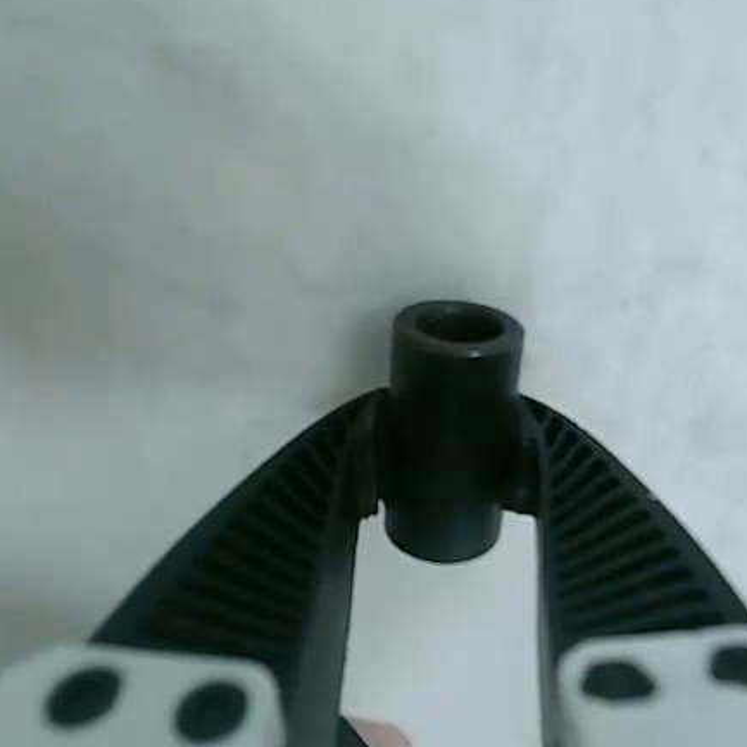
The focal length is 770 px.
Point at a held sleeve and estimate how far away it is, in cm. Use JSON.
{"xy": [454, 359], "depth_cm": 11.4}
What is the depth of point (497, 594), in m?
0.16
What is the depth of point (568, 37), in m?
0.11
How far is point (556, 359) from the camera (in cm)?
13.4
